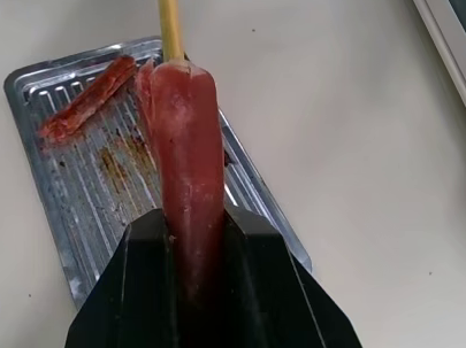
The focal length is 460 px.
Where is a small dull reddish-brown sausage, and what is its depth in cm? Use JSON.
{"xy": [67, 121], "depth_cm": 31.1}
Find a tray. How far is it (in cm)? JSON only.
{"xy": [98, 183], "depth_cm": 30.4}
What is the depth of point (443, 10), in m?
0.344
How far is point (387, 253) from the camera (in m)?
0.300
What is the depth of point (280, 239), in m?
0.075
